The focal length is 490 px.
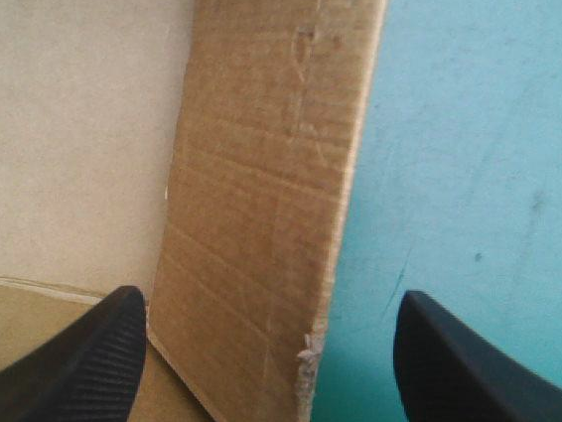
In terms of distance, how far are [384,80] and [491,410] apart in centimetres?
17.4

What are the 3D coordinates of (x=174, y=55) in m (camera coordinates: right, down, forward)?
(-0.049, -0.071, 0.221)

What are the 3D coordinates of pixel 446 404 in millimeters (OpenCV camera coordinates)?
(31, 36, 96)

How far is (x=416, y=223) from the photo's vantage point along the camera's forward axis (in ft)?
0.77

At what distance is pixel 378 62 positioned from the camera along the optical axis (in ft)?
0.74

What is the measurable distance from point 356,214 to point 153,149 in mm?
101

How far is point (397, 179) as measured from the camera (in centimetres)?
23.2

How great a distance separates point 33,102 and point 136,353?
16.0 cm

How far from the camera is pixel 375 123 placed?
0.23 meters

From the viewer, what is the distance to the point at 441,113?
0.748 feet

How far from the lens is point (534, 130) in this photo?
230 millimetres

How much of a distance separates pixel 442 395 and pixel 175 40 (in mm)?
185

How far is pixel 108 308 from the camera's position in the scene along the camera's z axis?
0.10 m

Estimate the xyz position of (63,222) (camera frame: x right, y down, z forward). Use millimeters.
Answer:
(-104, 6, 232)

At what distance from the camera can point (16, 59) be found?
0.22m

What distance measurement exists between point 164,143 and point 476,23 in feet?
0.50

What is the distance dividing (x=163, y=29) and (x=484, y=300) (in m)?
0.20

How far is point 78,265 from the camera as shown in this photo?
234 mm
